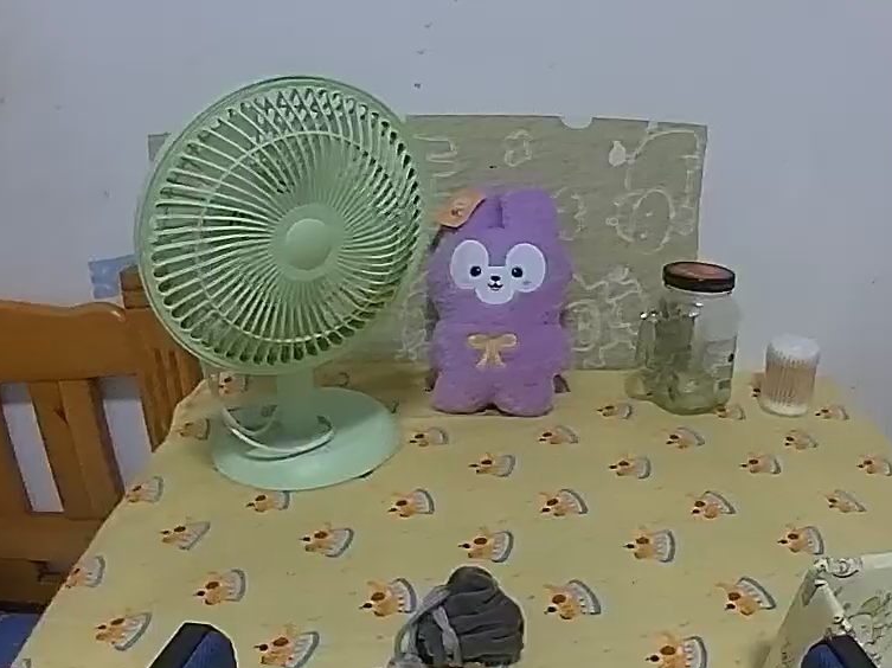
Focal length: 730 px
[INFO] the purple plush bunny major axis length: 8.5 inches
[INFO] true width of the purple plush bunny: 4.9 inches
[INFO] depth of the purple plush bunny: 26.8 inches
